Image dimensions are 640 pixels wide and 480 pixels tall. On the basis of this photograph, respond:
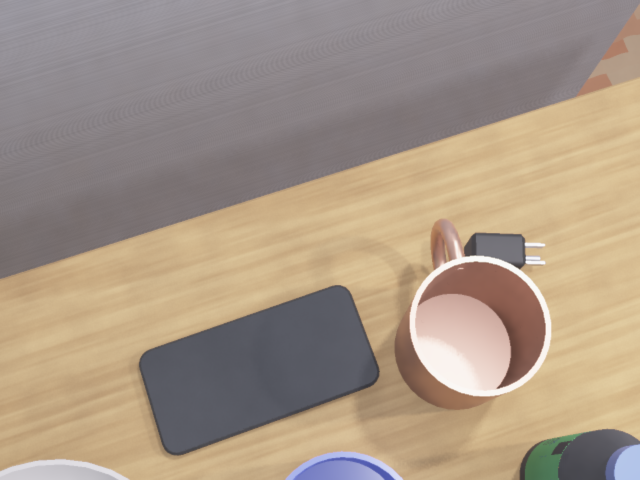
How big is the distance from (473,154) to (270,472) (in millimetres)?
270

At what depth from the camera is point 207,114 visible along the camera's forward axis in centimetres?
108.2

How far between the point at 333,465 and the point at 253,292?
0.130 m

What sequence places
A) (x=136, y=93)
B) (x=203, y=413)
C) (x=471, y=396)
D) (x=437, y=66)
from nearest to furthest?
1. (x=471, y=396)
2. (x=203, y=413)
3. (x=136, y=93)
4. (x=437, y=66)

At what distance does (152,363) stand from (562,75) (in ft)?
3.339

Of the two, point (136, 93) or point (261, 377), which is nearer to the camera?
point (261, 377)

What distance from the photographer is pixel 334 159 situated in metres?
1.391

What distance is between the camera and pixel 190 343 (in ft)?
1.884

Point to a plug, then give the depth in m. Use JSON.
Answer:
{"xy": [503, 248], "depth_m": 0.568}

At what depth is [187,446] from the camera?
55.5 centimetres

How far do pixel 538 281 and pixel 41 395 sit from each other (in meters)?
0.353

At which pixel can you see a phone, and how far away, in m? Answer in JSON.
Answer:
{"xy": [257, 369], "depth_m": 0.570}

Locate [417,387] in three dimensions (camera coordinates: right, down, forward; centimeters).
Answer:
(6.4, 9.7, 55.1)

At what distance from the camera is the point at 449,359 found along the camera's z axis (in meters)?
0.577

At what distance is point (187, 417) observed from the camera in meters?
0.560

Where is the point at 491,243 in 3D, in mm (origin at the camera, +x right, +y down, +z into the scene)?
(116, 2, 569)

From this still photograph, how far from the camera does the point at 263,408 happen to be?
1.846 ft

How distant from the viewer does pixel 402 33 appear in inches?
41.38
